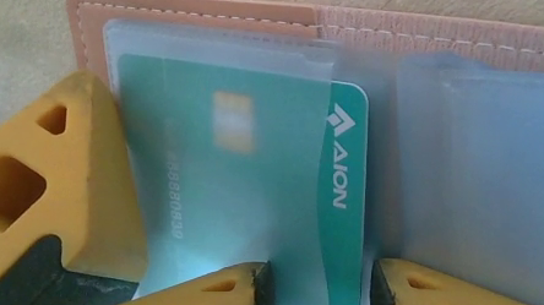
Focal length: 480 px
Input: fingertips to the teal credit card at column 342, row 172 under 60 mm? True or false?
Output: True
